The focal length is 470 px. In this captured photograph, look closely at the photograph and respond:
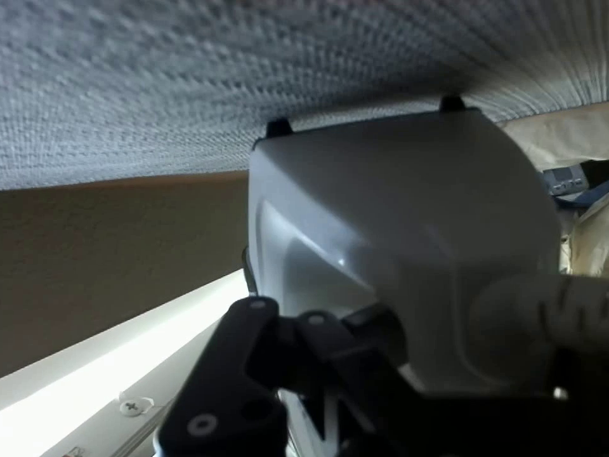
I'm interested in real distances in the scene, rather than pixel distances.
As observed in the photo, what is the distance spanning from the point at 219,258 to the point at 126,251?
19.7cm

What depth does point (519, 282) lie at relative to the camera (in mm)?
111

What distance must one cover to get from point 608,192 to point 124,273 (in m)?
0.89

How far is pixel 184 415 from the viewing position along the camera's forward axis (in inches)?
3.56

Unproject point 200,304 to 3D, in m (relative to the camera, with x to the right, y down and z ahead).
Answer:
(-0.157, 0.115, 0.719)

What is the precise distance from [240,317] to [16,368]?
30.3 cm

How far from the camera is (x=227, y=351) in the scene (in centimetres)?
11.0

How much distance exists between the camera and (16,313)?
33.6 centimetres

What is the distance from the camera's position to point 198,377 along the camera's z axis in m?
0.10

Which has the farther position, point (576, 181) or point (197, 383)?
point (576, 181)

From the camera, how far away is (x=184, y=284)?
554mm

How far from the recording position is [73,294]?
0.38m

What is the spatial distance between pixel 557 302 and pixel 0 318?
1.124ft

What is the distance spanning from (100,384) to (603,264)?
0.93 m

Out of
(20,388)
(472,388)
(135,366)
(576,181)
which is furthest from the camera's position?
(576,181)

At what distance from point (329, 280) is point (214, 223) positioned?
44.2 centimetres

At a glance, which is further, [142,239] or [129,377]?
[129,377]

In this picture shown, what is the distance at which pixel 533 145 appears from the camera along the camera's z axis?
0.63m

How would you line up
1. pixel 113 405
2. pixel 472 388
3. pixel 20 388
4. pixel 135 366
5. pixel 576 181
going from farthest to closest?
1. pixel 576 181
2. pixel 135 366
3. pixel 113 405
4. pixel 20 388
5. pixel 472 388

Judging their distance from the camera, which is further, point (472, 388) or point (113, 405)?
point (113, 405)

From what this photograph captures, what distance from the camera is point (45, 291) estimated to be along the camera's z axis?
0.36 metres

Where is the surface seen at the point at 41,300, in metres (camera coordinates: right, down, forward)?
(-0.190, 0.052, 0.354)

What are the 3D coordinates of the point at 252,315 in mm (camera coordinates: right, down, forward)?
(-14, 23, 124)
